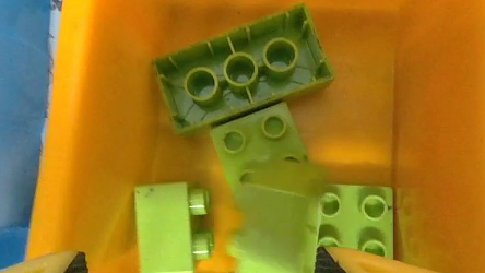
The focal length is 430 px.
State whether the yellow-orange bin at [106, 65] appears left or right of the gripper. Left.
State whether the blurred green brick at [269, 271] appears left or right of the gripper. Right.
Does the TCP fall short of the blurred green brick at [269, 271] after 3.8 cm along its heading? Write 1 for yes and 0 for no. 0
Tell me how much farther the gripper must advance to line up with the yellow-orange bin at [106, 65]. 2 in.
